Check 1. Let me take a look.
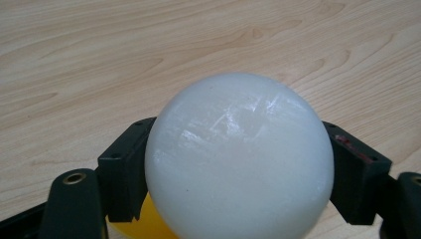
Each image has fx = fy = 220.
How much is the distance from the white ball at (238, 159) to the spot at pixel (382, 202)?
approximately 0.047 m
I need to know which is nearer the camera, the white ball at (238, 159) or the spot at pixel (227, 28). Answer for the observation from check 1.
the white ball at (238, 159)
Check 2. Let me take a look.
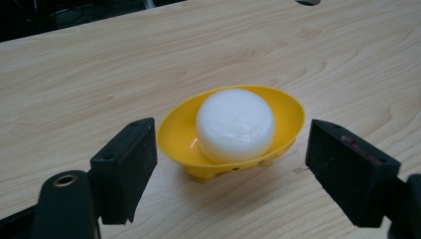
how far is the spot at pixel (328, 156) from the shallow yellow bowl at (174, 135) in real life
approximately 0.130 m
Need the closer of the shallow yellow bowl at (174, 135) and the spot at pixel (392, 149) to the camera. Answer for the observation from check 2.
the shallow yellow bowl at (174, 135)
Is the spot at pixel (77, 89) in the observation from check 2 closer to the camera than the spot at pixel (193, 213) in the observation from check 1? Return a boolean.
false
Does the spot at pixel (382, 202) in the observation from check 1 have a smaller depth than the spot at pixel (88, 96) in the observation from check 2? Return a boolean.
true
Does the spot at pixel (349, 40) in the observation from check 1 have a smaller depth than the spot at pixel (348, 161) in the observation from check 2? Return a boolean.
false
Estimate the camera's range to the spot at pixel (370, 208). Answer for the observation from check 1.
approximately 0.068 m
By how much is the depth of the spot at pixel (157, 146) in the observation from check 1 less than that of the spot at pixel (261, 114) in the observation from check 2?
0.101 m
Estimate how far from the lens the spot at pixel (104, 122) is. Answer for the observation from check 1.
approximately 0.179 m
